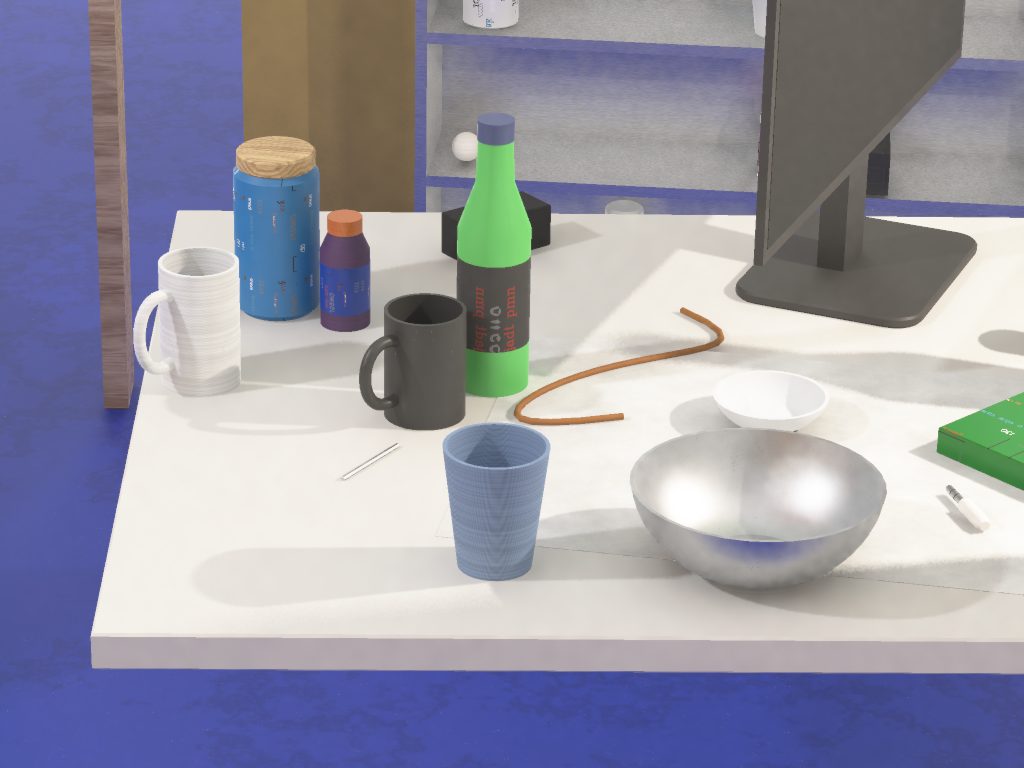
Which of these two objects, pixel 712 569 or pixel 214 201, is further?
pixel 214 201

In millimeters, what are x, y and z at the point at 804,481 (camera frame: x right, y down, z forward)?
(221, 74, 2460)

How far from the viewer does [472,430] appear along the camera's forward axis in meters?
2.396

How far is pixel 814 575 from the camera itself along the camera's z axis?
7.700 feet

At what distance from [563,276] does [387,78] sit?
1754 mm

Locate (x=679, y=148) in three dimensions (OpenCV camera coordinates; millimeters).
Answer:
(232, -326, 4515)

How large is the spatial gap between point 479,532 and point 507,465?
0.227 feet

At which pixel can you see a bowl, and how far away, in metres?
(757, 504), 2.464 metres

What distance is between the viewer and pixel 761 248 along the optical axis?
103.53 inches

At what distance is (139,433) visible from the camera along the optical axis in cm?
259.8

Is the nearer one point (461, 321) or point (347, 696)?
point (461, 321)

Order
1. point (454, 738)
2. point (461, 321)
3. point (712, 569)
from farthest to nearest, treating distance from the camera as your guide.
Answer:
1. point (454, 738)
2. point (461, 321)
3. point (712, 569)

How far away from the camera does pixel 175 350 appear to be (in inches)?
104.34

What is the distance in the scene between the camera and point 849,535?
2.325m

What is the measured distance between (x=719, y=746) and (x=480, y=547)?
3.852ft

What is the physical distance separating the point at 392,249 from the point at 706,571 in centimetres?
71.1

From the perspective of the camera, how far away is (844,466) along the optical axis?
96.10 inches

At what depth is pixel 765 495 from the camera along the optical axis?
2466 mm
